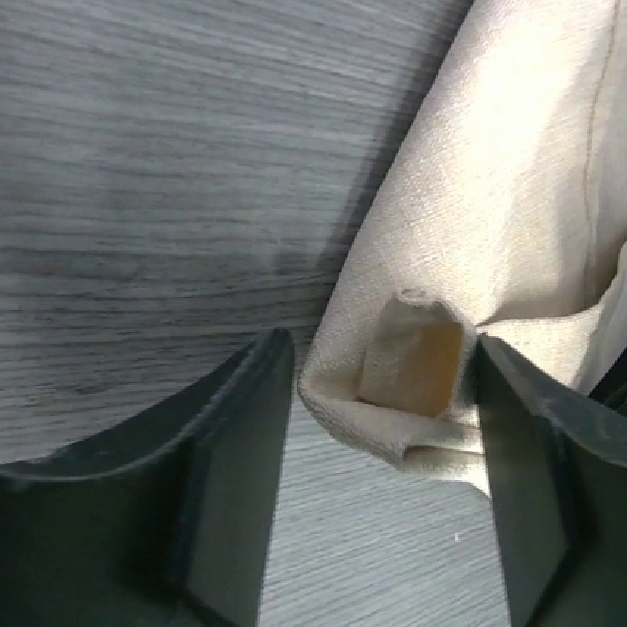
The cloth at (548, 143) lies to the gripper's right.
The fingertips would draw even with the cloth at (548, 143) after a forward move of 78 millimetres.
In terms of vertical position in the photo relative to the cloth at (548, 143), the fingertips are further down.
